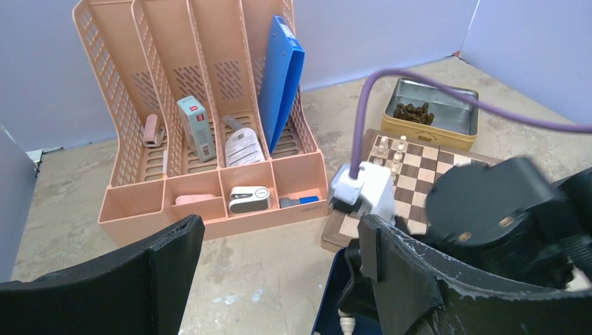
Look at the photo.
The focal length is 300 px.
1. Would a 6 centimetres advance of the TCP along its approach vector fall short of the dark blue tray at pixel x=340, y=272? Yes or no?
Yes.
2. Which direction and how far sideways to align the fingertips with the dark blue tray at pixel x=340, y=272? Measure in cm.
6.4 centimetres to the right.
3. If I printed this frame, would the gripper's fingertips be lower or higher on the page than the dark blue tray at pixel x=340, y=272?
Higher.
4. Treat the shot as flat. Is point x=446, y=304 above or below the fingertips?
Below.
